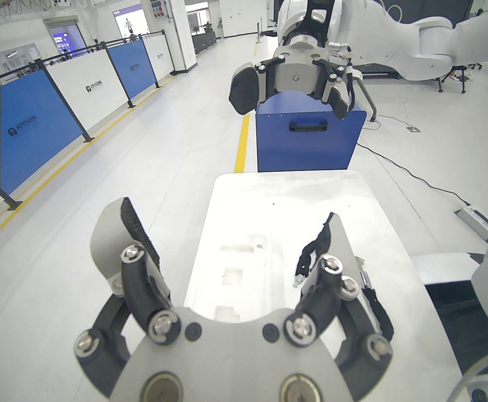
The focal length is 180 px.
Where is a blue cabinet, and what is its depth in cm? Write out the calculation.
Position in the image: (305, 141)
Edge pixels: (256, 132), (361, 129)
Apparent size = sqrt((361 - 256)^2 + (132 - 129)^2) = 105 px
Real size: about 40.5 cm
Depth = focal length * real size / apparent size = 180 * 40.5 / 105 = 69.4 cm
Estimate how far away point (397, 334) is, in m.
0.354
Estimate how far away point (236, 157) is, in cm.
198.3
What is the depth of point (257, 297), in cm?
42.2
